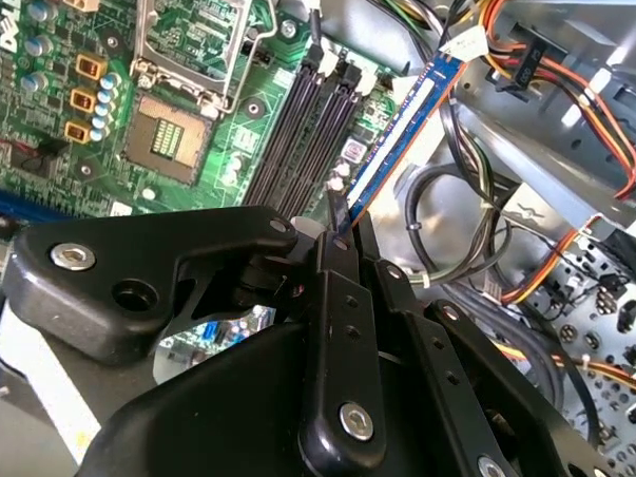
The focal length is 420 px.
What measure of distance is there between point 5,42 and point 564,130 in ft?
0.982

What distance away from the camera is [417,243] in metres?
0.253

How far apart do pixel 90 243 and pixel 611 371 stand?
10.18 inches

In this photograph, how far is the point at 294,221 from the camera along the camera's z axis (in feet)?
0.431

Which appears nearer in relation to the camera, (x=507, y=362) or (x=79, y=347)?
(x=79, y=347)

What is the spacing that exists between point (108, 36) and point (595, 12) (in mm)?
209

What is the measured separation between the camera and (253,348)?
77 millimetres

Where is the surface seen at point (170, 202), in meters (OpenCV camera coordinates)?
(-0.089, -0.022, 0.253)

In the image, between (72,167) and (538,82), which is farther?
(72,167)

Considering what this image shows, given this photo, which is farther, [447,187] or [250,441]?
[447,187]

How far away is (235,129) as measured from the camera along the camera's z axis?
0.754 ft

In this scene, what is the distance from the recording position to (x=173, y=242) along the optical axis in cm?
8.5

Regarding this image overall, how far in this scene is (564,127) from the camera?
230mm

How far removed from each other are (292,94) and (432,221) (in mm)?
124

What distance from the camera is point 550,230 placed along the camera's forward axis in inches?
8.28

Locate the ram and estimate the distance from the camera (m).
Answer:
(393, 142), 0.137 m

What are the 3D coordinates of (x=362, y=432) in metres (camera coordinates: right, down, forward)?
(0.007, 0.029, 0.062)

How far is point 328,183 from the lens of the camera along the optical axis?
0.780ft
